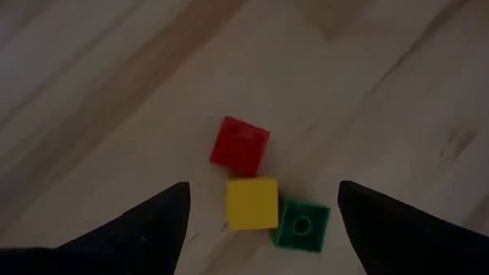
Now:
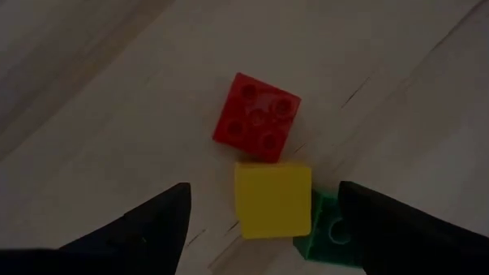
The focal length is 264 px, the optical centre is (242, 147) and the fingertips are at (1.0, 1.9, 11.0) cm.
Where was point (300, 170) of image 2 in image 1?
[270, 181]
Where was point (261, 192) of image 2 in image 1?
[242, 196]
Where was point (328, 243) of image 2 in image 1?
[292, 234]
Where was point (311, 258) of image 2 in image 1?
[281, 245]
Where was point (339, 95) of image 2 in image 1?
[299, 128]
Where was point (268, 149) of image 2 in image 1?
[248, 166]
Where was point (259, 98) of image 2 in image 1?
[242, 133]
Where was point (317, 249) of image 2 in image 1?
[284, 238]
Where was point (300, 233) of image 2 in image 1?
[271, 226]
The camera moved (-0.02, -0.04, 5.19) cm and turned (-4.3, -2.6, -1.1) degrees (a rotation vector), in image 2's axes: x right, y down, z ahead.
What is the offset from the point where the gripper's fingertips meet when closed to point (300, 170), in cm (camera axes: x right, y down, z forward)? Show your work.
Match in image 1: (270, 181)
Lens distortion: small
Without the rotation = (270, 181) rotated by (4.3, 2.6, 1.1) degrees = (281, 162)
Parallax in x = 281 − 300 = -19 px
Pixels from centre = 281 − 242 = 39 px
Depth = (focal length × move right − pixels from centre × move ahead) / parallax = (264 × (-0.02) − 39 × 5.19) / (-19) = (-5.28 − 202.41) / (-19) = -207.69 / (-19) = 10.9 cm
Right of the camera = (x − centre x) × depth / focal length = (300 − 242) × 10.9 / 264 = 2.4 cm
Down from the camera = (y − centre y) × depth / focal length = (170 − 147) × 10.9 / 264 = 0.9 cm
Offset = (right, down, depth) − fingertips = (2.4, 0.9, 10.9) − (1.0, 1.9, 11.0) = (1.4, -1.0, -0.1) cm
Is that point where the fingertips would close? yes
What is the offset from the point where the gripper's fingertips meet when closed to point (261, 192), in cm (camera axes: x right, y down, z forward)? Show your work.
Match in image 1: (242, 196)
Lens distortion: small
Without the rotation = (242, 196) rotated by (4.3, 2.6, 1.1) degrees = (253, 176)
Parallax in y = 176 − 192 = -16 px
Pixels from centre = 176 − 147 = 29 px
Depth = (focal length × move down − pixels from centre × move ahead) / parallax = (264 × (-0.04) − 29 × 5.19) / (-16) = (-10.56 − 150.51) / (-16) = -161.07 / (-16) = 10.1 cm
Right of the camera = (x − centre x) × depth / focal length = (261 − 242) × 10.1 / 264 = 0.7 cm
Down from the camera = (y − centre y) × depth / focal length = (192 − 147) × 10.1 / 264 = 1.7 cm
Offset = (right, down, depth) − fingertips = (0.7, 1.7, 10.1) − (1.0, 1.9, 11.0) = (-0.3, -0.2, -0.9) cm
Is that point where the fingertips would close? yes
